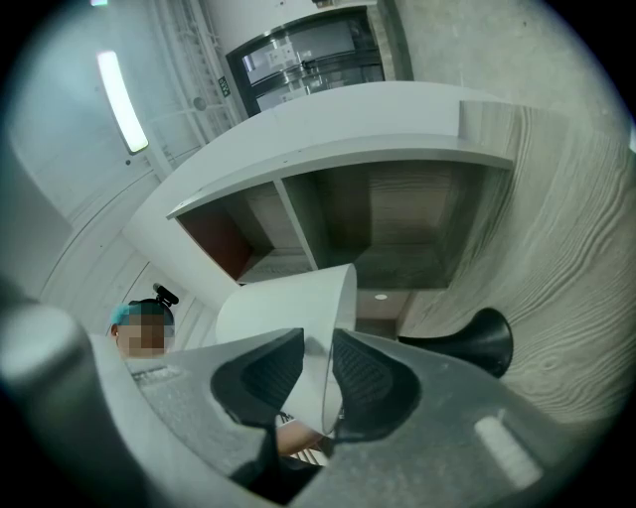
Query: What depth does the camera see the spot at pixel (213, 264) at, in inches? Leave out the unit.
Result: 25.8
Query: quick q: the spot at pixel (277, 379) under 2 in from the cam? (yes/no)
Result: no
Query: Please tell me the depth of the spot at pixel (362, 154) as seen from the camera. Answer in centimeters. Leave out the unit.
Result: 12.4
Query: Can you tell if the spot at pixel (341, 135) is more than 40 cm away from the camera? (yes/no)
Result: no
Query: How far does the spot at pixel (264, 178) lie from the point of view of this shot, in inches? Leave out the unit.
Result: 6.3
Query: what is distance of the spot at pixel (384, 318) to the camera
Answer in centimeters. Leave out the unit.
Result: 75.4
